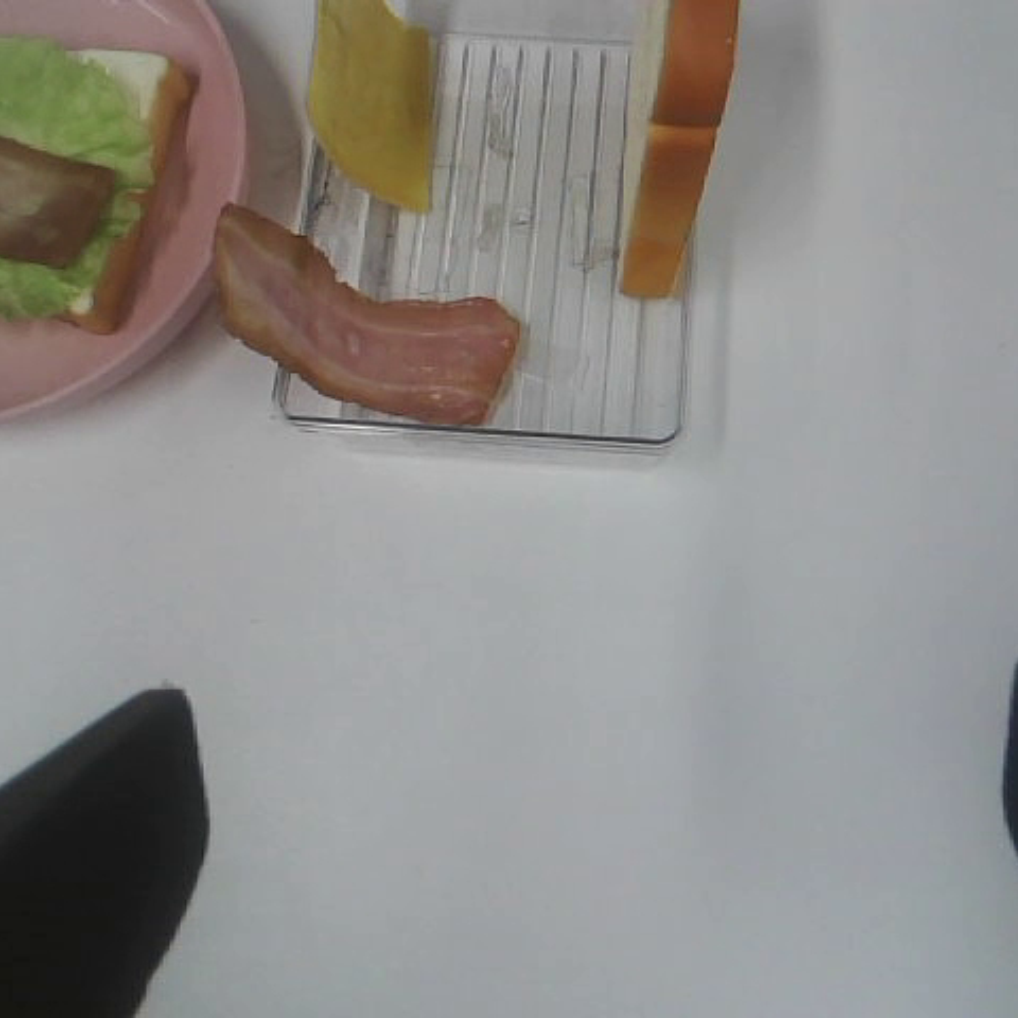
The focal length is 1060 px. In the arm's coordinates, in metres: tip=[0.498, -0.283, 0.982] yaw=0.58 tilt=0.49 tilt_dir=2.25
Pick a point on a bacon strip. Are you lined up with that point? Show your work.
Bacon strip: at (431, 361)
Going straight down, the gripper lands at: (610, 644)
Error right in the picture ≈ -0.064 m
Error up in the picture ≈ 0.101 m
Picture right, in the arm's axes = (cos(yaw), sin(yaw)) = (cos(0.58), sin(0.58)) = (0.836, 0.548)
Picture up, in the arm's axes = (-sin(yaw), cos(yaw)) = (-0.548, 0.836)
Move = error right · picture right + error up · picture up = -0.064 · (0.836, 0.548) + 0.101 · (-0.548, 0.836) = (-0.109, 0.049) m
Goal = tip + move = (0.498, -0.283) + (-0.109, 0.049) = (0.389, -0.234) m
Distance to move = √((-0.109)² + 0.049²) = 0.120 m
Lined up (within 0.02 m)? 0.120 ≥ 0.02, so no
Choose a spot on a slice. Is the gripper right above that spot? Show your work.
Slice: at (686, 37)
Going straight down, the gripper lands at: (610, 644)
Error right in the picture ≈ 0.020 m
Error up in the picture ≈ 0.159 m
Picture right, in the arm's axes = (cos(yaw), sin(yaw)) = (cos(0.58), sin(0.58)) = (0.836, 0.548)
Picture up, in the arm's axes = (-sin(yaw), cos(yaw)) = (-0.548, 0.836)
Move = error right · picture right + error up · picture up = 0.020 · (0.836, 0.548) + 0.159 · (-0.548, 0.836) = (-0.070, 0.144) m
Goal = tip + move = (0.498, -0.283) + (-0.070, 0.144) = (0.428, -0.139) m
Distance to move = √((-0.070)² + 0.144²) = 0.160 m
Lined up (within 0.02 m)? 0.160 ≥ 0.02, so no
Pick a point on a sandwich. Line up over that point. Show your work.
Sandwich: at (92, 107)
Going straight down, the gripper lands at: (610, 644)
Error right in the picture ≈ -0.190 m
Error up in the picture ≈ 0.196 m
Picture right, in the arm's axes = (cos(yaw), sin(yaw)) = (cos(0.58), sin(0.58)) = (0.836, 0.548)
Picture up, in the arm's axes = (-sin(yaw), cos(yaw)) = (-0.548, 0.836)
Move = error right · picture right + error up · picture up = -0.190 · (0.836, 0.548) + 0.196 · (-0.548, 0.836) = (-0.266, 0.060) m
Goal = tip + move = (0.498, -0.283) + (-0.266, 0.060) = (0.232, -0.223) m
Distance to move = √((-0.266)² + 0.060²) = 0.273 m
Lined up already (within 0.02 m)? 0.273 ≥ 0.02, so no
